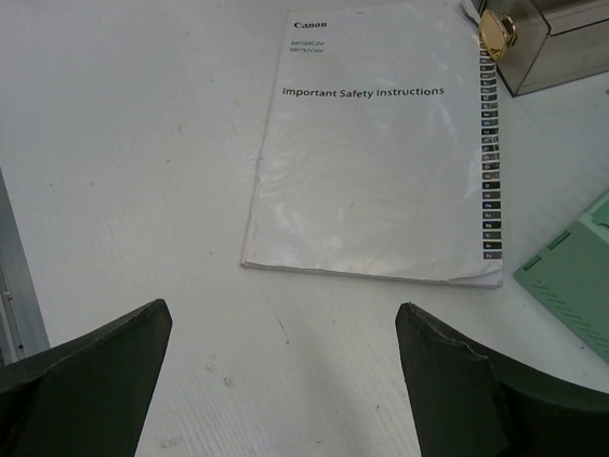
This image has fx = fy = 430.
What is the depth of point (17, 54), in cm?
41.4
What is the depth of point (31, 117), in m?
0.384
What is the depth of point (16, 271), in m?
0.332
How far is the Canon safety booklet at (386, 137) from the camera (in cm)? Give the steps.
Real span ≈ 18.3 cm
Edges: (266, 128), (498, 147)
Span in the image = sqrt((498 - 266)^2 + (147 - 128)^2) = 233 px
Depth = focal length * real span / span in the image = 430 * 18.3 / 233 = 33.8 cm
